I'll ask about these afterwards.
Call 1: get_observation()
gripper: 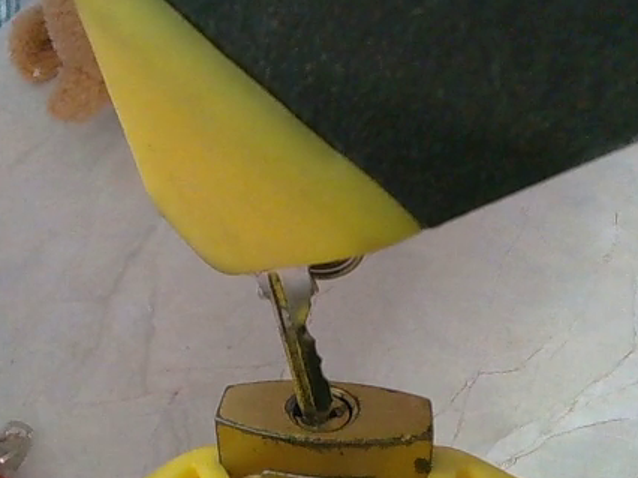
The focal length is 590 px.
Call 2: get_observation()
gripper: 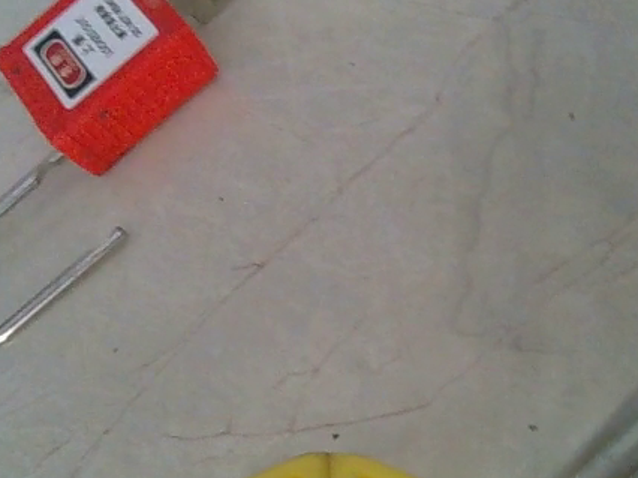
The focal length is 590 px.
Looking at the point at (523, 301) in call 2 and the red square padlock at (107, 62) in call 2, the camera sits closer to the point at (523, 301) in call 2.
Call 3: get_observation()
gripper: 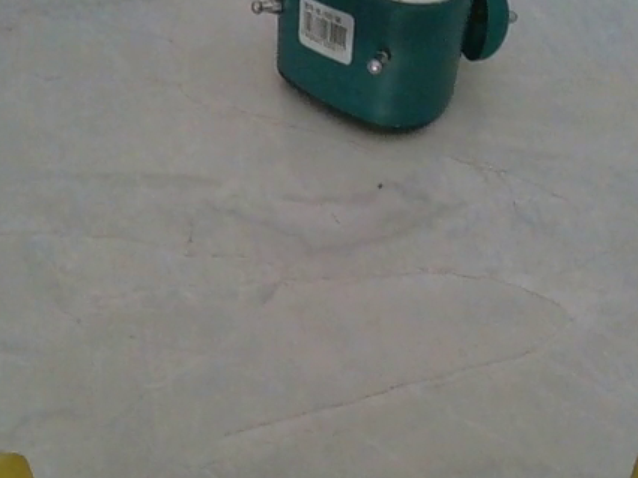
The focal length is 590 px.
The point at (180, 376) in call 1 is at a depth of 28.7 centimeters.
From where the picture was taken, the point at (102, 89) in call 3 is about 28.9 centimeters away.
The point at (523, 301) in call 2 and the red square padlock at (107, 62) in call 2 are 11.5 centimeters apart.
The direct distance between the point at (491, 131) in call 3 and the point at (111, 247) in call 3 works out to 16.9 centimeters.
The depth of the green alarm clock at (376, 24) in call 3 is 23.2 centimeters.
